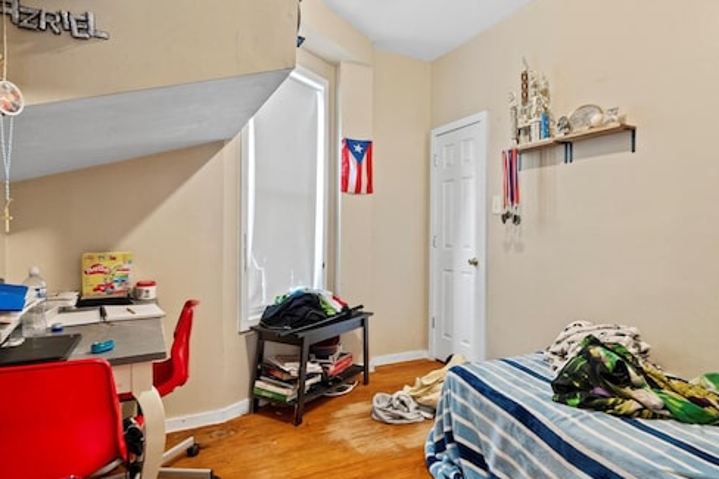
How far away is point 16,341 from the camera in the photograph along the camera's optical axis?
1449 mm

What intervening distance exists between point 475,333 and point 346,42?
253cm

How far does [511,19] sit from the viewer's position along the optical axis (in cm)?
313

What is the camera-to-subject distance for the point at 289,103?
3.24 metres

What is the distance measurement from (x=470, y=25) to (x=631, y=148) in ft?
5.51

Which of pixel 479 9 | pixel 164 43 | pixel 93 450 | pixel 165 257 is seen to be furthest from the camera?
pixel 479 9

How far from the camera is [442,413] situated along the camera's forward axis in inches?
90.6

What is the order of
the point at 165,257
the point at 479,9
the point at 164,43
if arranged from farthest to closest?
the point at 479,9 → the point at 165,257 → the point at 164,43

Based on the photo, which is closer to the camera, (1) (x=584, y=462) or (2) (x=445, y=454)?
(1) (x=584, y=462)

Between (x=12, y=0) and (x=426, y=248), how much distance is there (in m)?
3.35

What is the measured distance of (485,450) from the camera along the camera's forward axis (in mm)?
1971

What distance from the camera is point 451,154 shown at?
12.4 feet

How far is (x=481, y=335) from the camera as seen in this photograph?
134 inches

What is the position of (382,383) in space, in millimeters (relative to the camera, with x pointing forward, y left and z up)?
(3385, -189, -1153)

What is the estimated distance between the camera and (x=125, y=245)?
2473 mm

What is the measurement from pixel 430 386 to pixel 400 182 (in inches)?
73.1

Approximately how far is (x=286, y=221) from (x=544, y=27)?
7.46ft

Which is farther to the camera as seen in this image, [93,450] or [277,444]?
[277,444]

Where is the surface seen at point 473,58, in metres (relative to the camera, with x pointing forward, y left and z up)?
(3.52, -0.96, 1.50)

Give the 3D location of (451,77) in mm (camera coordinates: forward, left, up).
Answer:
(3794, -830, 1446)

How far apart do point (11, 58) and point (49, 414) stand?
0.98 metres

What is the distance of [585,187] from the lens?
102 inches

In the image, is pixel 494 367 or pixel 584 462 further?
pixel 494 367
